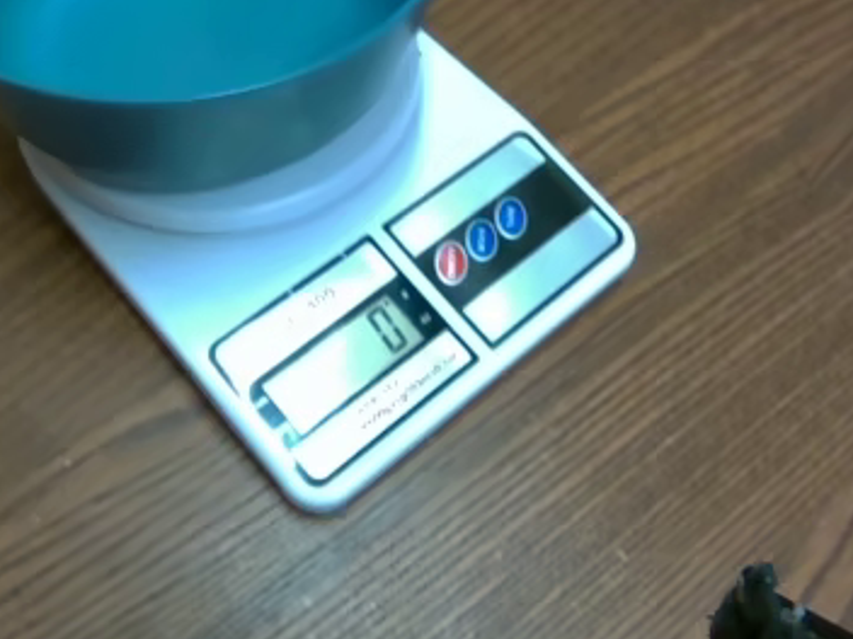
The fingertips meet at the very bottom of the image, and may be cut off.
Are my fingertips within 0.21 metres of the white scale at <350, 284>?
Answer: yes
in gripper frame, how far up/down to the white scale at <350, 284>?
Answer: 0.023 metres down
